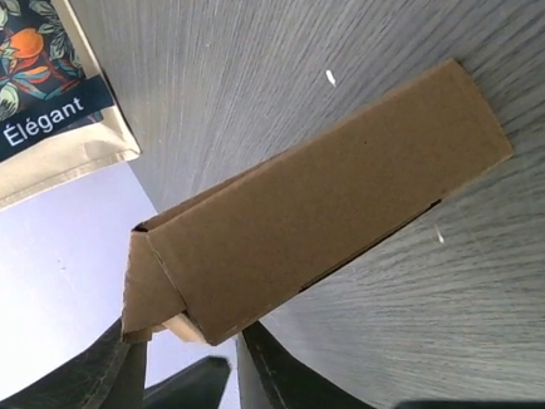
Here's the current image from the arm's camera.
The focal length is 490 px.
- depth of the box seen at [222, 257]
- ~11.1 cm
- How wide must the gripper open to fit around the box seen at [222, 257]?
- ~2.9 cm
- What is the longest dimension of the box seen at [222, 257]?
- ~9.6 cm
